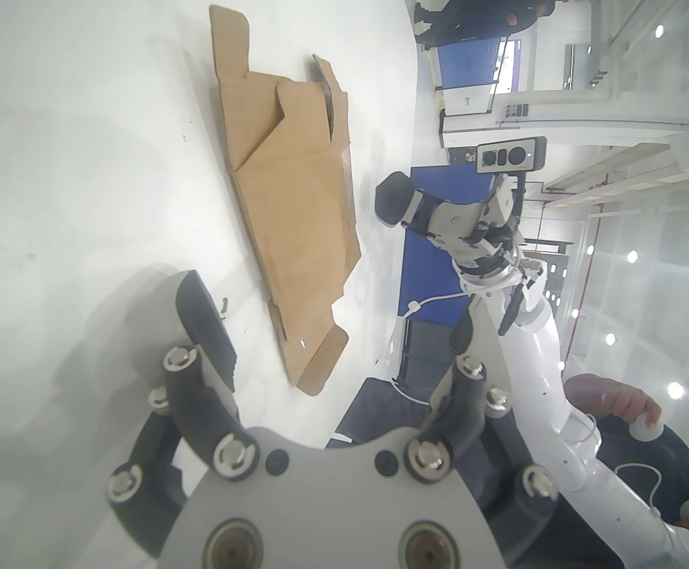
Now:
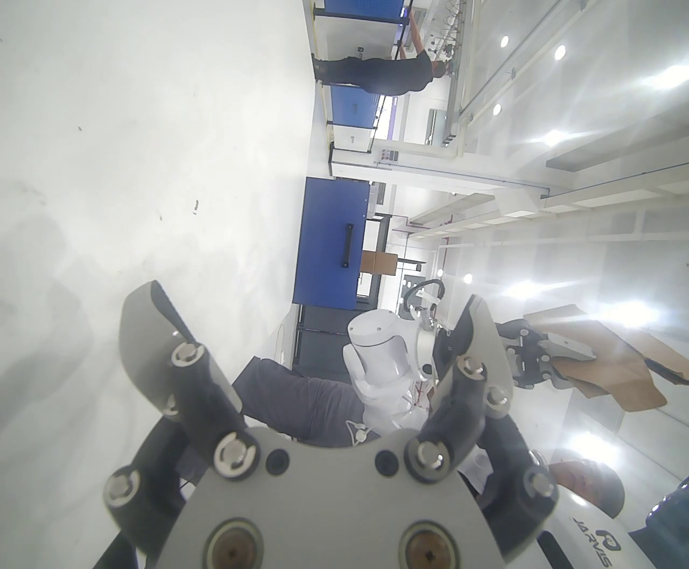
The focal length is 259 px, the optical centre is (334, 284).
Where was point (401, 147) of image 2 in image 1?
[531, 98]
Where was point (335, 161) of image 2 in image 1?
[446, 131]
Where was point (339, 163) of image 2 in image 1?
[452, 132]
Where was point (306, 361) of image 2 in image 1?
[416, 350]
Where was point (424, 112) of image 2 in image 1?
[559, 50]
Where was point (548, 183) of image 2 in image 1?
out of view
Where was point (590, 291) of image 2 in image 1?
out of view
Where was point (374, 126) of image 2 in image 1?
[495, 79]
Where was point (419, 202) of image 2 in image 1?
[559, 162]
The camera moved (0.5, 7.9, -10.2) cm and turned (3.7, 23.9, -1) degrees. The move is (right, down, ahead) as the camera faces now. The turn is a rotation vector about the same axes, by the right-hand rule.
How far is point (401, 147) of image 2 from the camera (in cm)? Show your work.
Same point in image 1: (531, 98)
Lens distortion: too large to triangulate
Depth ≈ 621.9 cm
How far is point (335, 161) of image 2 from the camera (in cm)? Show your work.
Same point in image 1: (446, 131)
Lens distortion: small
Without the rotation = (446, 131) rotated by (-3.7, -23.9, 1) degrees = (332, 165)
Parallax in y = 165 − 161 = 4 px, too small to triangulate
Depth ≈ 644.7 cm
